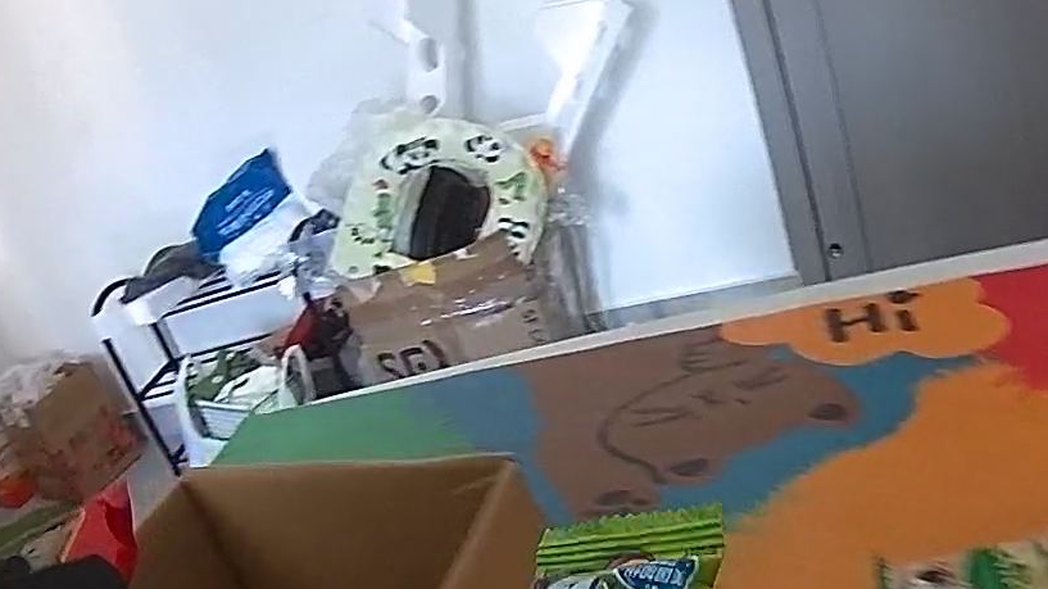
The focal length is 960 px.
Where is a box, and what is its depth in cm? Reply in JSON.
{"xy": [475, 303], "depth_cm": 181.0}
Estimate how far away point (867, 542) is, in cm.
37.3
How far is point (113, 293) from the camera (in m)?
2.150
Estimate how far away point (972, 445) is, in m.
0.403
